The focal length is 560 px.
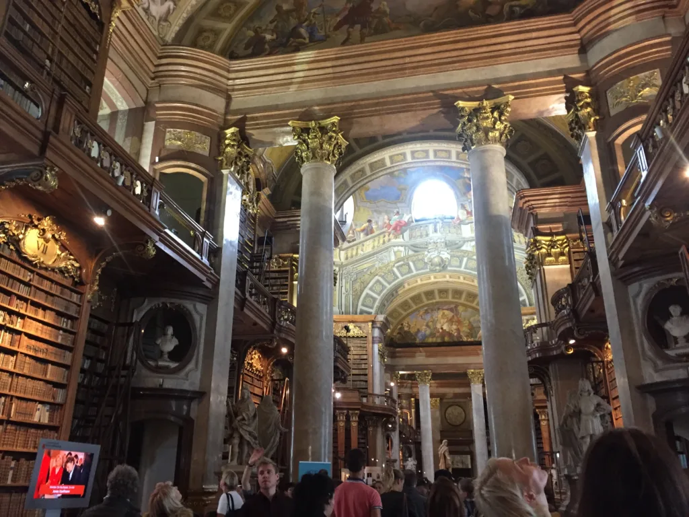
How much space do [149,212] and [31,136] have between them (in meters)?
2.01

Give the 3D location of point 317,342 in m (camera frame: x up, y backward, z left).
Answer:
(-1.42, -9.31, 0.45)

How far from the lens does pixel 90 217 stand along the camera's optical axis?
276 inches

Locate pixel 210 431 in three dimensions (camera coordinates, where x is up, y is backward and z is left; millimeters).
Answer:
(-2792, -8945, 2152)

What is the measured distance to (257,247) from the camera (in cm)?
1480

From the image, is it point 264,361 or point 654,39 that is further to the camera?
point 264,361

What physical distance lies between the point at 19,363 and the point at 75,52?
4.11 metres

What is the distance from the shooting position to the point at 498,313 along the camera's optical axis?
28.3 ft

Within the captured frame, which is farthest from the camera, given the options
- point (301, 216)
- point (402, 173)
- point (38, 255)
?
point (402, 173)

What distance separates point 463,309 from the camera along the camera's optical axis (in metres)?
28.3

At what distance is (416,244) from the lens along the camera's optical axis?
78.7 ft

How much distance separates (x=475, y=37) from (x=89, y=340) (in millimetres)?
8551

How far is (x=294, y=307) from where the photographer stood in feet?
44.2

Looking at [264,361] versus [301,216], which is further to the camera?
[264,361]

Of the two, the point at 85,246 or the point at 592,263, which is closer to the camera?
the point at 85,246

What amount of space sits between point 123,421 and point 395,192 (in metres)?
16.7

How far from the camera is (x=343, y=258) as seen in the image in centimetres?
2414

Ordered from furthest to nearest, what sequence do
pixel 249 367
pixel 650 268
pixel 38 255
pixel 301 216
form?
pixel 249 367
pixel 301 216
pixel 650 268
pixel 38 255

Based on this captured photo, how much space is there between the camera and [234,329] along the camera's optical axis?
39.0 ft

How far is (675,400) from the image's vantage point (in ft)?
25.1

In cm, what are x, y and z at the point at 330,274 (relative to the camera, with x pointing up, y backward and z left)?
(-28, -980, 26)

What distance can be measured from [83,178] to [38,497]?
351 cm

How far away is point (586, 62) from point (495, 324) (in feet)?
17.2
